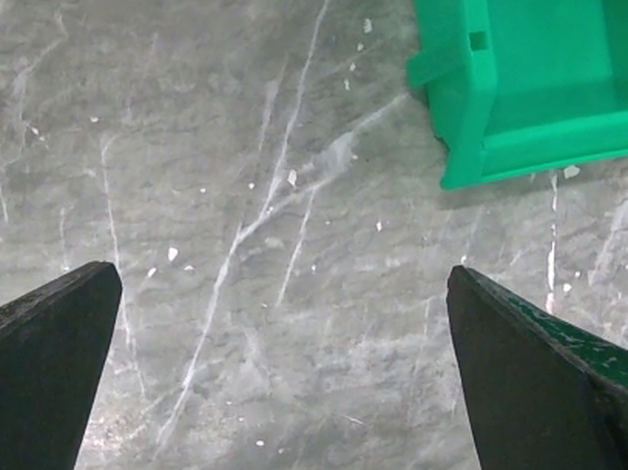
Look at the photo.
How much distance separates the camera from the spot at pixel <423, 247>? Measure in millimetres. Maybe 304 millimeters.
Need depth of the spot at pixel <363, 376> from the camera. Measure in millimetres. Its depth is about 305 millimeters.
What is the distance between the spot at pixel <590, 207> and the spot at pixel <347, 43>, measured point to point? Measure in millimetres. It's about 152 millimeters.
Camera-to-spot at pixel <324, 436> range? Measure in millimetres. Somewhere near 304 millimeters.
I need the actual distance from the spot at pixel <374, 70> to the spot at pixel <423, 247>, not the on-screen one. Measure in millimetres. Looks like 91 millimeters.
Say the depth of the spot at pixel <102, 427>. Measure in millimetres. The depth is 288 millimeters.
